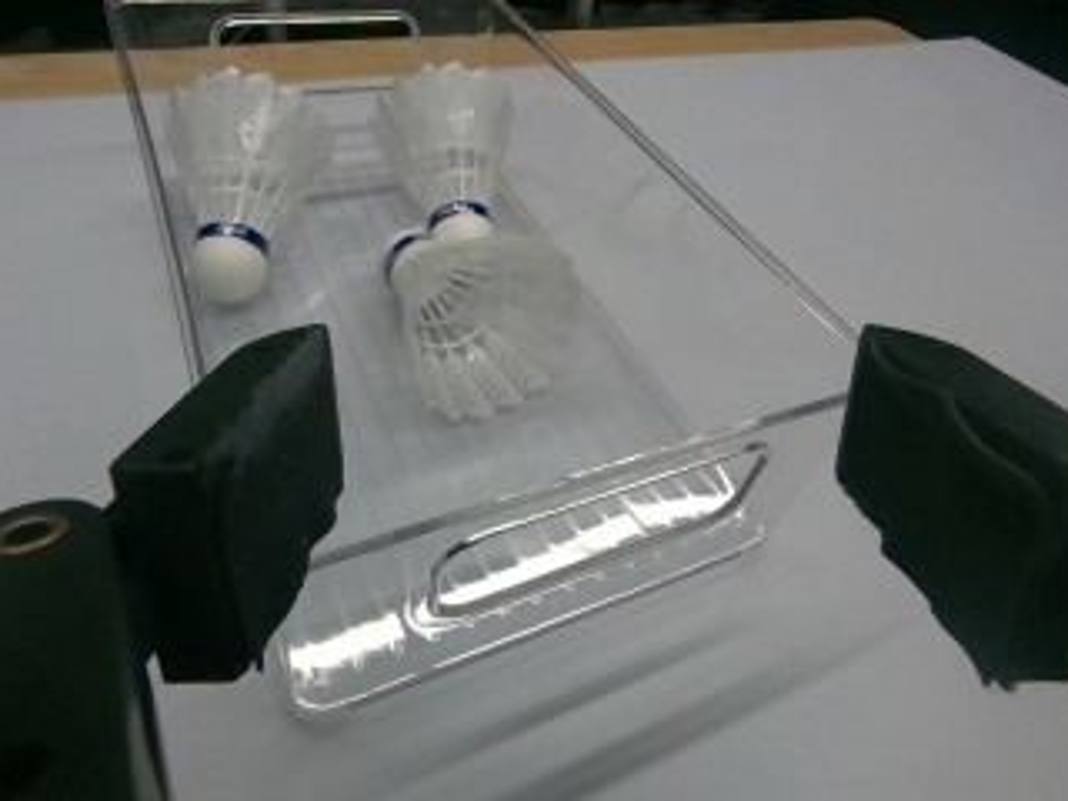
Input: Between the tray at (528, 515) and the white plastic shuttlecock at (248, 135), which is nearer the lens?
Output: the tray
